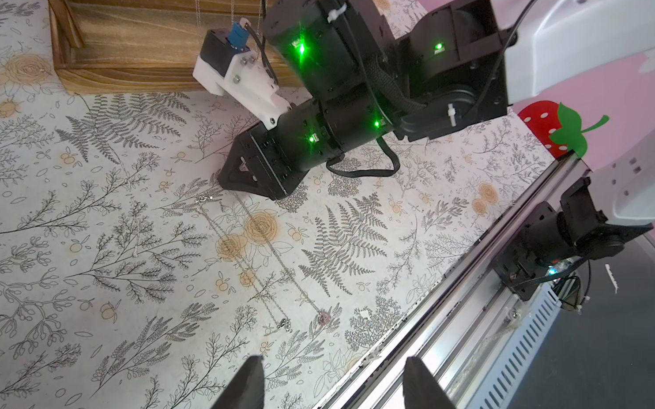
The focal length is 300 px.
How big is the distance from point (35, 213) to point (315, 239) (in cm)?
27.5

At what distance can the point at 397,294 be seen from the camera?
365mm

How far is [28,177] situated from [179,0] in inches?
11.57

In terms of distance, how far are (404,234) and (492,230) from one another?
0.17 m

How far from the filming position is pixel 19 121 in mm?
325

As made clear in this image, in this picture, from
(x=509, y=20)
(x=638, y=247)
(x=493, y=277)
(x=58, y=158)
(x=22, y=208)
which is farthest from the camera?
(x=638, y=247)

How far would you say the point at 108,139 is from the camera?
1.124 feet

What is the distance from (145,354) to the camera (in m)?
0.28

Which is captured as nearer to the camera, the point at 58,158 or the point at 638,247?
the point at 58,158

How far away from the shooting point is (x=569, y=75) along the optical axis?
0.18 meters

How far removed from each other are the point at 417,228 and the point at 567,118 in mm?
502

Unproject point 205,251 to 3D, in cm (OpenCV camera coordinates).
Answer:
(-13.0, 4.7, 32.4)

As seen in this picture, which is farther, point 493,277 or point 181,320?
point 493,277

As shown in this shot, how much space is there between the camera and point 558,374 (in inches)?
14.94

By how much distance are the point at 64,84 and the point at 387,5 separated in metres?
0.59

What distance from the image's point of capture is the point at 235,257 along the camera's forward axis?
0.33 meters

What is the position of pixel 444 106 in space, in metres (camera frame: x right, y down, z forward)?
(0.081, -0.064, 0.201)

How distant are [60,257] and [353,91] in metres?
0.30

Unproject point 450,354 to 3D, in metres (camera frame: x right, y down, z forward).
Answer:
(0.150, 0.171, 0.355)

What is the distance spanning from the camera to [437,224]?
16.67 inches

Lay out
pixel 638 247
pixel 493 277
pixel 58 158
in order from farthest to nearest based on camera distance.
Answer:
pixel 638 247, pixel 493 277, pixel 58 158

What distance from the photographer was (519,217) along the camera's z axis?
478mm

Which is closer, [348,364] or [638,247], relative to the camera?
[348,364]
